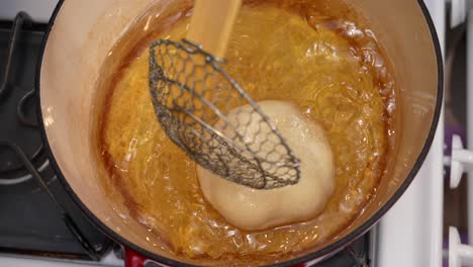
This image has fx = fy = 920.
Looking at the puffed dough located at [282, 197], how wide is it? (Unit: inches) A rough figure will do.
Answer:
3 inches
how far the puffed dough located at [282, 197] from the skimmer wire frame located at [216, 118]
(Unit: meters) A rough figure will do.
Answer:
I'd say 0.07 meters.
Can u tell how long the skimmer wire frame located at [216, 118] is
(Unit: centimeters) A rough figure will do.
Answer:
It comes to about 12 centimeters.
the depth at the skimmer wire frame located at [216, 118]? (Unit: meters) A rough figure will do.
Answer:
Somewhere near 0.61 meters.
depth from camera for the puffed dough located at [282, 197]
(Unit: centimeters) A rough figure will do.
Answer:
It's roughly 60 centimeters from the lens.
